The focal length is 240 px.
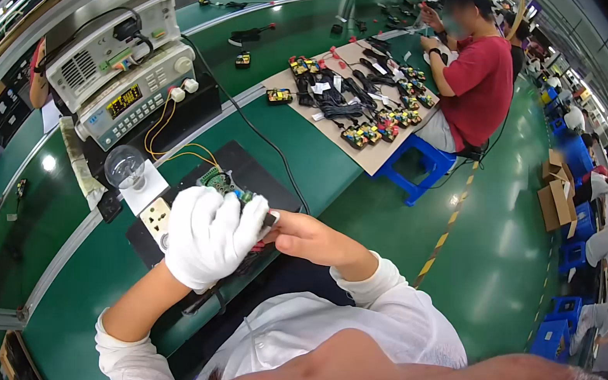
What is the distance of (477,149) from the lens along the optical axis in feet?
3.151

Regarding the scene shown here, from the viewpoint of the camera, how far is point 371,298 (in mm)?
368

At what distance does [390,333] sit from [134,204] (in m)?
0.455

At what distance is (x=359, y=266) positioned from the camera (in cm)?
31.4

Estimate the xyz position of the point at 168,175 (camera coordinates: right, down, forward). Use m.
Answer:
(-0.265, -0.034, 0.415)

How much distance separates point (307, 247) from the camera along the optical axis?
0.791 ft

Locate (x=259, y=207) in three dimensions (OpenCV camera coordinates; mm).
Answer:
(-39, 15, 204)

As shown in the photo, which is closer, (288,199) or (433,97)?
(288,199)

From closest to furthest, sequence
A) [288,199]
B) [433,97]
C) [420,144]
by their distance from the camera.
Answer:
[288,199] → [433,97] → [420,144]

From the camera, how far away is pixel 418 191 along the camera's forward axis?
4.396ft

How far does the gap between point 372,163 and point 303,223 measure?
0.313m

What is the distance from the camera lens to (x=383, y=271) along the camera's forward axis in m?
0.352

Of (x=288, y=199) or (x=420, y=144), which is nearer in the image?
(x=288, y=199)

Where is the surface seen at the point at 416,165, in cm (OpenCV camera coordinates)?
(94.8, -22.2, 185.3)

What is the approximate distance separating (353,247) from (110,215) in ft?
1.498

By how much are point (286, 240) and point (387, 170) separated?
119.6cm

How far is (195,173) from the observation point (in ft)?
1.352

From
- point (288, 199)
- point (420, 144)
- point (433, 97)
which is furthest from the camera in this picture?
point (420, 144)

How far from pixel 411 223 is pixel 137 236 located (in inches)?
54.61

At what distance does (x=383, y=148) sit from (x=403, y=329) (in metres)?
0.424

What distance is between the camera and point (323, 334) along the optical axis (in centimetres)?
24.9

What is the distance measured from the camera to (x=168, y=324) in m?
0.311
